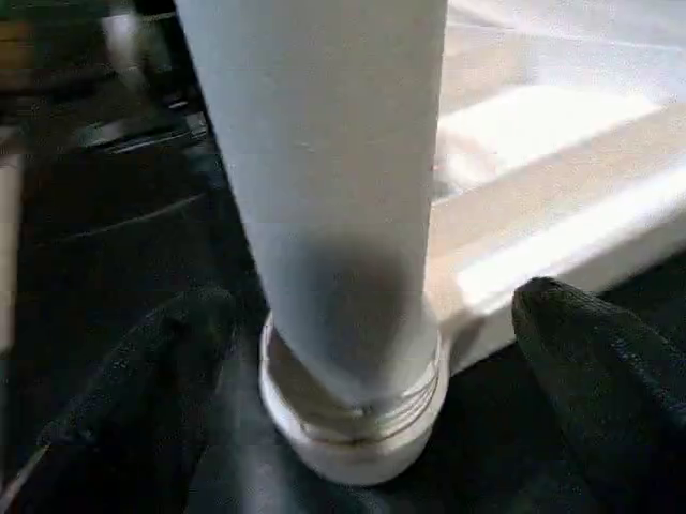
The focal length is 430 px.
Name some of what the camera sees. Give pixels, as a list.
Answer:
- round corner socket (354, 423)

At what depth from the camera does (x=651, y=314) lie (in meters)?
0.166
